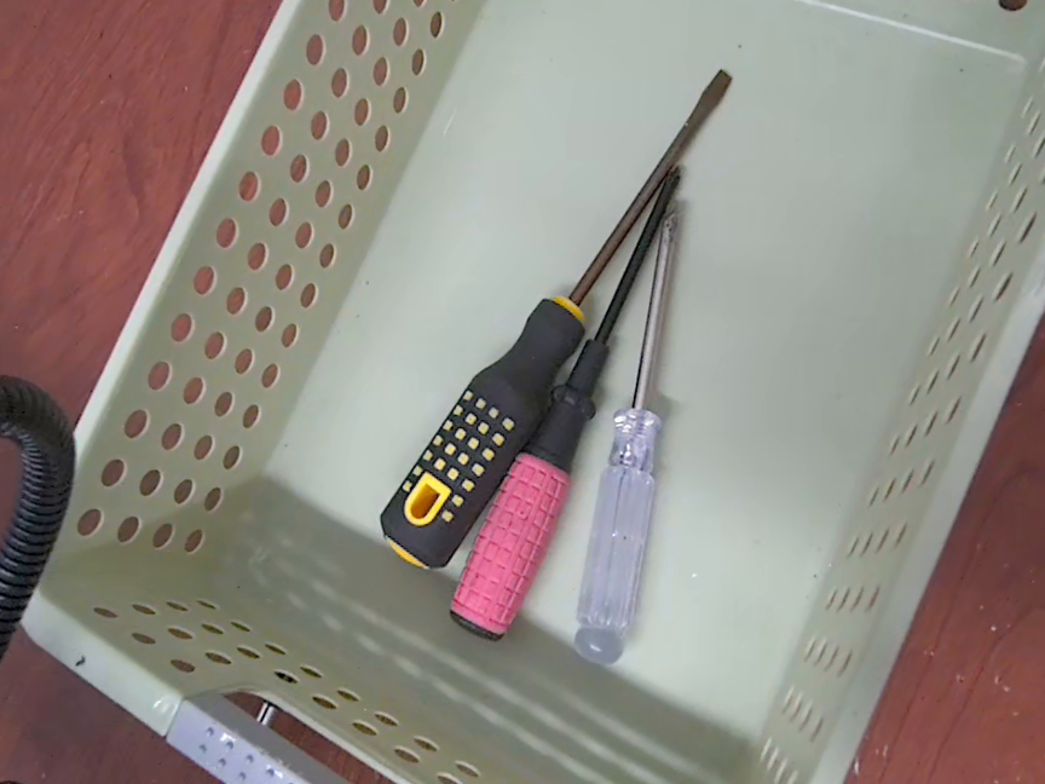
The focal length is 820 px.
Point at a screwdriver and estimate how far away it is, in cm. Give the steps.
Pixel: (445, 493)
Endpoints: (402, 556), (727, 73)
Size in pixels = √((727 − 402)² + (556 − 73)²) = 582 px
Real size ≈ 19.0 cm
Depth = focal length × real size / size in pixels = 820 × 19.0 / 582 = 26.8 cm
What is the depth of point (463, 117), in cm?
30.8
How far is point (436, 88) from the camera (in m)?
0.307
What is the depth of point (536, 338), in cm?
26.9
